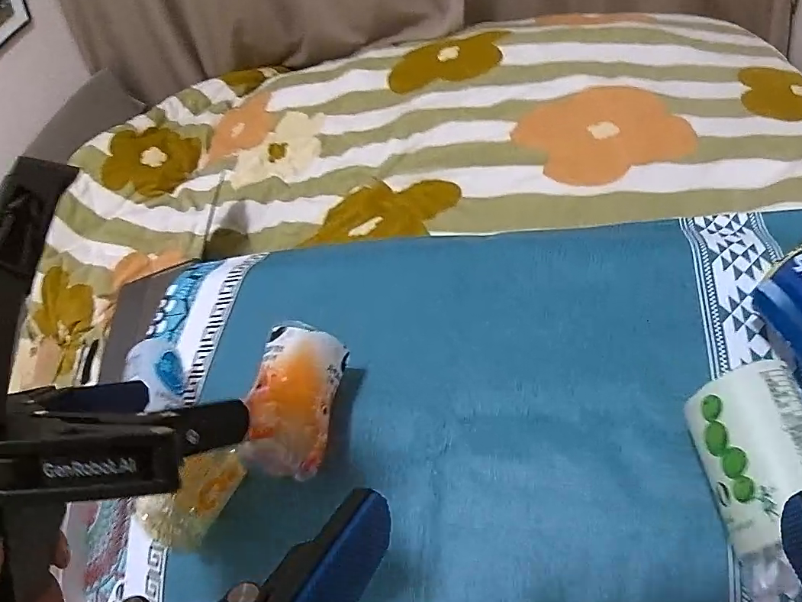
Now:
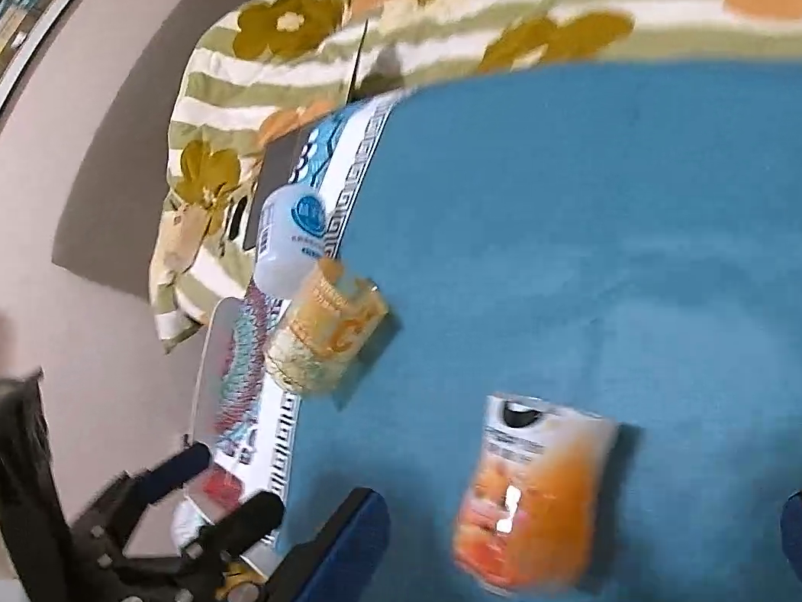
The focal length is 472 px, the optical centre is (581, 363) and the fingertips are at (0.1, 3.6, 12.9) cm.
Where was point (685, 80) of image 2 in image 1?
[505, 255]
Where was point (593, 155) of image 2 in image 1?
[425, 326]
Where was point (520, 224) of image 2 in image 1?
[364, 390]
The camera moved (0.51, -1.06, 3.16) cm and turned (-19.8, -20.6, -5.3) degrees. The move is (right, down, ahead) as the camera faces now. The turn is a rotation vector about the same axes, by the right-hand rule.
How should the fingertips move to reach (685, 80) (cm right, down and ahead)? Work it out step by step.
In image 1: (505, 255)
Lens distortion: too large to triangulate
Estimated depth ≈ 25.2 cm
Right of the camera ≈ 6.5 cm
Down from the camera ≈ -17.7 cm
Offset = (right, down, depth) - fingertips = (6.5, -17.7, 25.2) - (0.1, 3.6, 12.9) = (6.4, -21.3, 12.3) cm
Between the fingers? no
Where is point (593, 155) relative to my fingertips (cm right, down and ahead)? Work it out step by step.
In image 1: (425, 326)
Lens distortion: too large to triangulate
Estimated depth ≈ 26.3 cm
Right of the camera ≈ 0.7 cm
Down from the camera ≈ -12.4 cm
Offset = (right, down, depth) - fingertips = (0.7, -12.4, 26.3) - (0.1, 3.6, 12.9) = (0.6, -16.0, 13.4) cm
Between the fingers? no
